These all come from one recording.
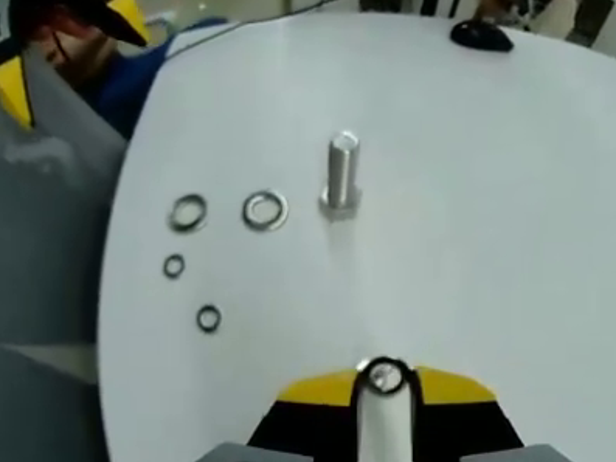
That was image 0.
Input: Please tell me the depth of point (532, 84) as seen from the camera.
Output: The image puts point (532, 84) at a depth of 0.348 m.
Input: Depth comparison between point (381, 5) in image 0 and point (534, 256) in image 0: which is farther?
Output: Of point (381, 5) in image 0 and point (534, 256) in image 0, the camera is farther from point (381, 5) in image 0.
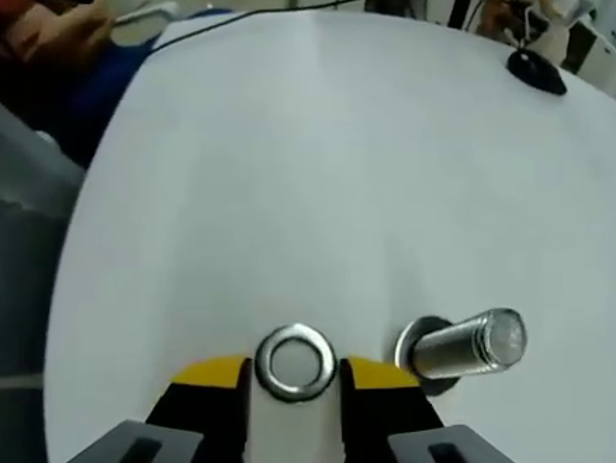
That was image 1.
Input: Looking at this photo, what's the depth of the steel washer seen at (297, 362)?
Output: The distance from the camera to the steel washer seen at (297, 362) is 0.124 m.
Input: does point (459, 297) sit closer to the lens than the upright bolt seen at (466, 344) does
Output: No
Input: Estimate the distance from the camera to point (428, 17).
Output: The distance from the camera to point (428, 17) is 1.448 m.
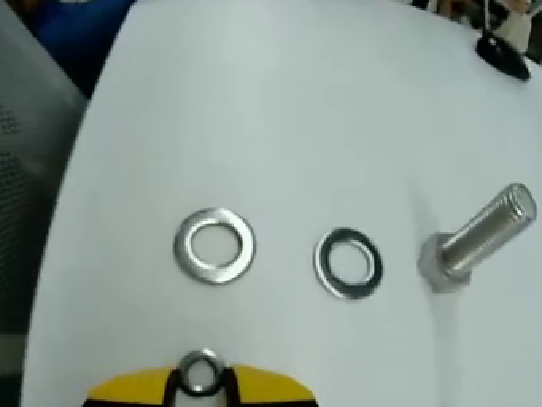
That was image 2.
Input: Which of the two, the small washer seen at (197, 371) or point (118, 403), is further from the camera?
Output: Seen from the camera, of the small washer seen at (197, 371) and point (118, 403) the further one is the small washer seen at (197, 371).
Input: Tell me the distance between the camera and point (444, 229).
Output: Point (444, 229) sits 0.180 m from the camera.
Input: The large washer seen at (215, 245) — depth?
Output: Relative to the camera, the large washer seen at (215, 245) sits at a depth of 0.149 m.
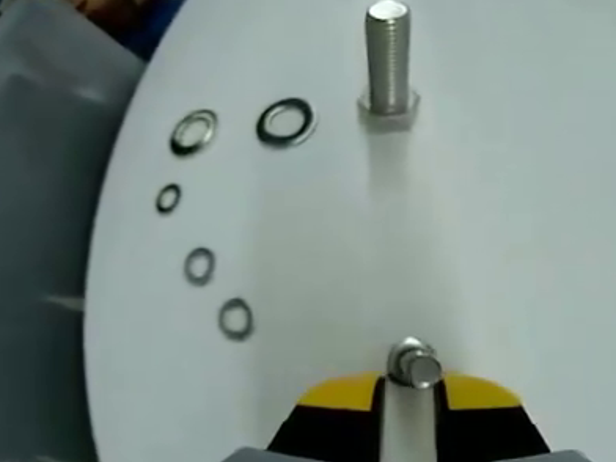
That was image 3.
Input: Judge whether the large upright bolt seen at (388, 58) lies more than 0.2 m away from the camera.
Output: No
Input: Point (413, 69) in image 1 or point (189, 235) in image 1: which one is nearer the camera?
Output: From the camera's viewpoint, the closer of point (413, 69) in image 1 and point (189, 235) in image 1 is point (189, 235) in image 1.
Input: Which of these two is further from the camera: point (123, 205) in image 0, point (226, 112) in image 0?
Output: Looking at point (123, 205) in image 0 and point (226, 112) in image 0, the one further back is point (226, 112) in image 0.
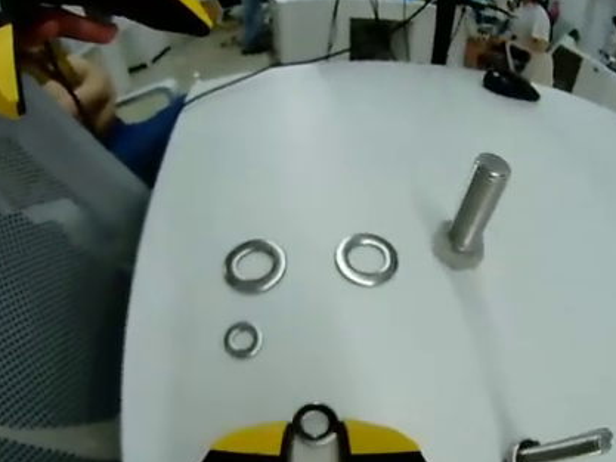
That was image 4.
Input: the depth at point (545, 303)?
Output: The estimated depth of point (545, 303) from the camera is 0.147 m.
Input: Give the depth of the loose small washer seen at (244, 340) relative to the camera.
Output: Looking through the camera, the loose small washer seen at (244, 340) is about 0.146 m away.
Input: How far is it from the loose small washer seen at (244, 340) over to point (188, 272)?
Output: The segment joining the loose small washer seen at (244, 340) and point (188, 272) has a length of 0.059 m.
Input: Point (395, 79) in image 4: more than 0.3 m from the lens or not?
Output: Yes
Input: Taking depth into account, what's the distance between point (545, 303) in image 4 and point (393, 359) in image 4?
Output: Taking depth into account, point (545, 303) in image 4 and point (393, 359) in image 4 are 0.108 m apart.
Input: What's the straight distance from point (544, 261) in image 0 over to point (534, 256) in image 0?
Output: The real-world distance between point (544, 261) in image 0 and point (534, 256) in image 0 is approximately 0.010 m.
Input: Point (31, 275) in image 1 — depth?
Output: Point (31, 275) in image 1 lies at roughly 0.138 m from the camera.
